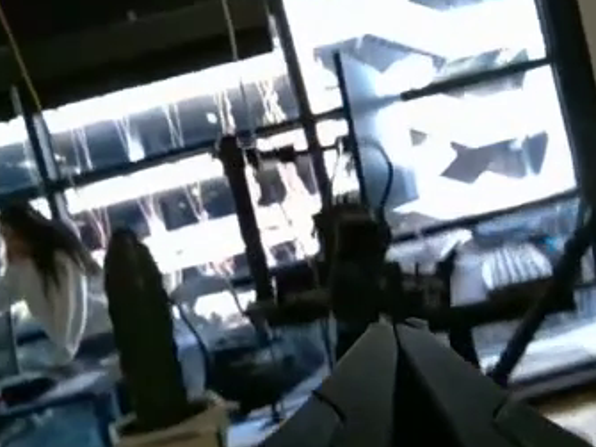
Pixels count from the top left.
Prompt: Which one is deeper in the image, the point at 491,314 or the point at 399,72?
Response: The point at 399,72

Prompt: Which one is deeper in the image, the point at 63,120 or the point at 447,412?
Response: The point at 63,120

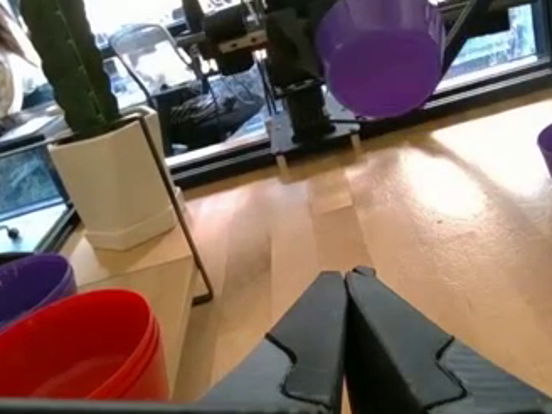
Prompt: Which one is deeper in the image, the point at 307,248 or the point at 418,345?
Response: The point at 307,248

Prompt: Which one is deeper in the image, the point at 4,137 or the point at 515,69?
Response: The point at 4,137

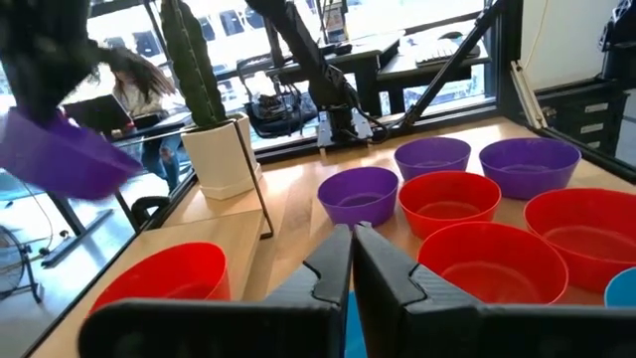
Prompt: Which one is deeper in the image, the point at 368,259 or the point at 291,100?
Response: The point at 291,100

Prompt: Which one is deeper in the image, the point at 121,53 or the point at 231,92?
Response: The point at 231,92

